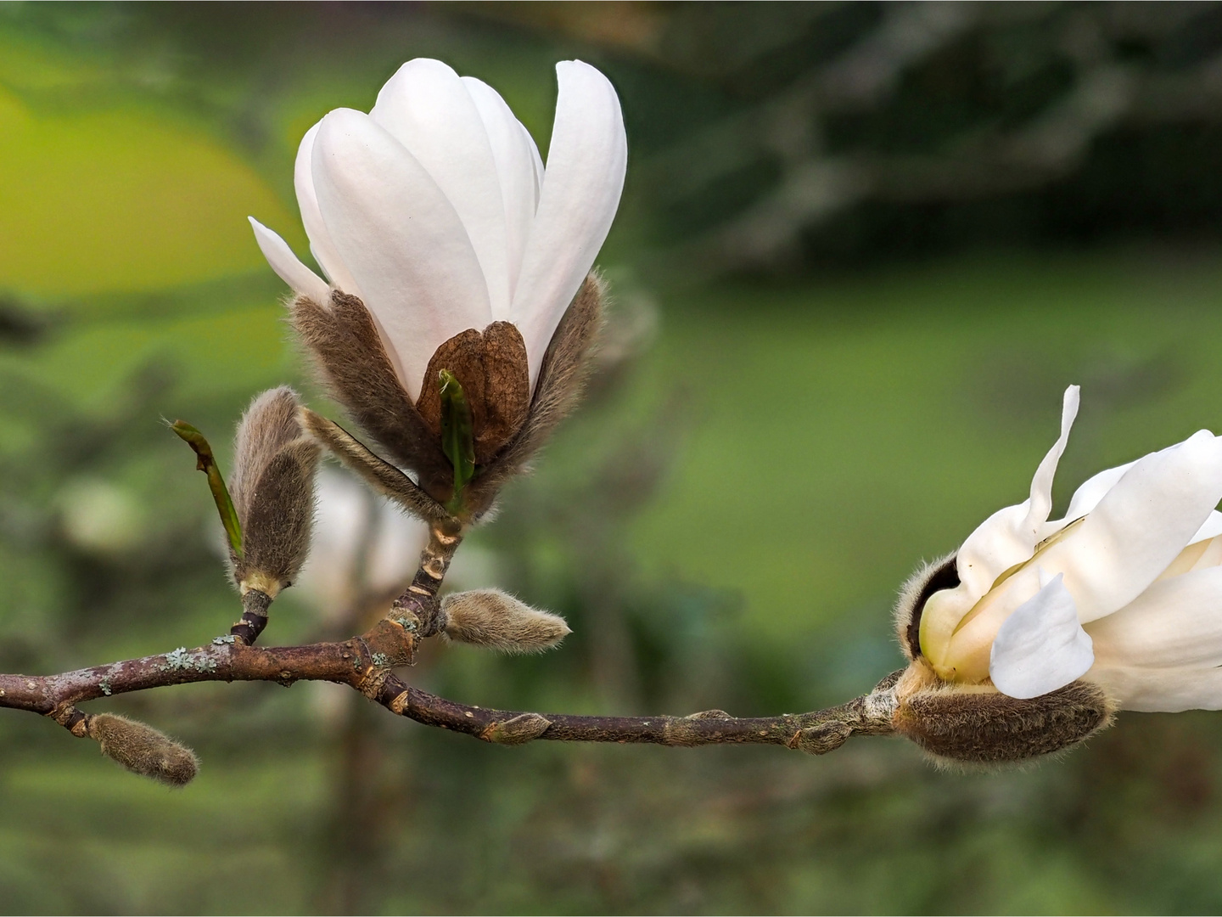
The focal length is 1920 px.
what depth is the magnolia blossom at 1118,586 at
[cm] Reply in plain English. The magnolia blossom at 1118,586 sits about 25.9 cm away.
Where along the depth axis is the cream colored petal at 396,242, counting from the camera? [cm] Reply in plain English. It's about 26.3 cm away.
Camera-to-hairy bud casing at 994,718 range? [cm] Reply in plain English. 26.4 cm from the camera.
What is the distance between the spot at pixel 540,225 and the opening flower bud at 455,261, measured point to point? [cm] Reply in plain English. They're about 1.4 cm apart.
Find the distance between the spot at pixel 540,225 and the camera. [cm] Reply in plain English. Approximately 27.0 cm.
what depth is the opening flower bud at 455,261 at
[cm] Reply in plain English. Estimated at 26.5 cm.
